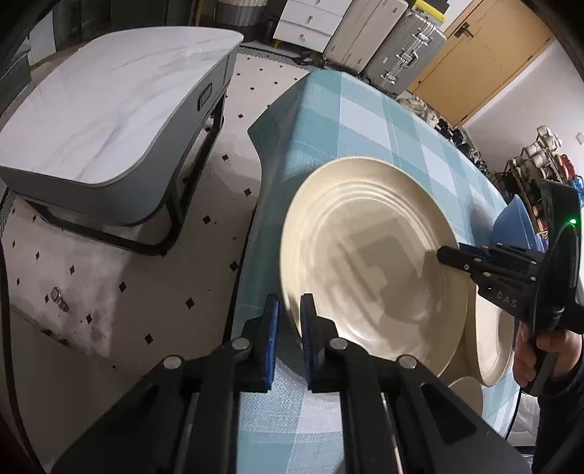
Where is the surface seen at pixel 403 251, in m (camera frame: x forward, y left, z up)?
(0.181, -0.100, -0.008)

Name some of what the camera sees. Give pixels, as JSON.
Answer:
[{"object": "marble-topped coffee table", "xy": [110, 109]}]

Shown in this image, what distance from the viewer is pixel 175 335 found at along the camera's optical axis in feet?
1.500

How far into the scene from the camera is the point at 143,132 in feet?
0.761

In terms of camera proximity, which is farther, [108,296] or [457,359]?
[108,296]

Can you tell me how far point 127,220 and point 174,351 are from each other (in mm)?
332

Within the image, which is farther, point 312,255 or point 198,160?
point 198,160

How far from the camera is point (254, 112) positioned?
78.0 cm

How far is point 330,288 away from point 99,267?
1.991 ft

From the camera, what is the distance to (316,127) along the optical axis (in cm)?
20.6

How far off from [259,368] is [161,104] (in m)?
0.369

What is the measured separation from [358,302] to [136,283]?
0.540 meters

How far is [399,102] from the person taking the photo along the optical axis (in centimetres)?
131.1

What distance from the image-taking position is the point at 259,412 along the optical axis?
0.356 feet

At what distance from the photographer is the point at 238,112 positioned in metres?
0.754

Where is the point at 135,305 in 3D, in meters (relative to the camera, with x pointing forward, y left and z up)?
(0.444, 0.386, -0.156)

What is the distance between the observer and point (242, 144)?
2.314ft

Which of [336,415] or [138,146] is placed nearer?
[336,415]
